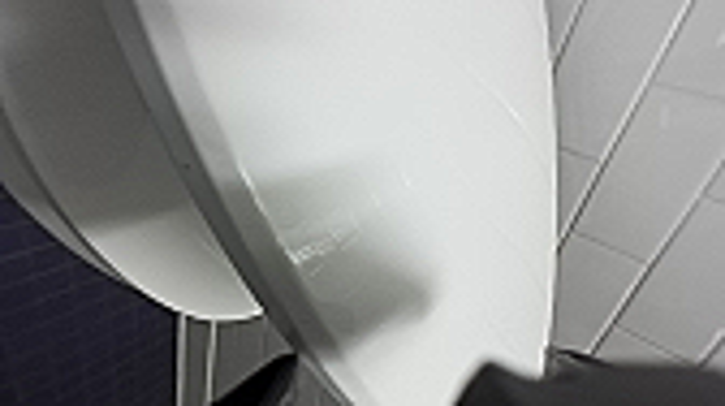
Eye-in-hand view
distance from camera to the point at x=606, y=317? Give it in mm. I'd estimate 411 millimeters.
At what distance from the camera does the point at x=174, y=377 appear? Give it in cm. About 103.6 centimeters.
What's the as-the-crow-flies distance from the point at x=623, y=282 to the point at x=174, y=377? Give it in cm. Straight line: 106.0 centimeters.
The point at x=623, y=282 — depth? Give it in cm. I'd estimate 39.2 centimeters.
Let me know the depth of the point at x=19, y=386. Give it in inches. Maybe 27.1 inches.
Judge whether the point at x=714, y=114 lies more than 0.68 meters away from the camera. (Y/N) N
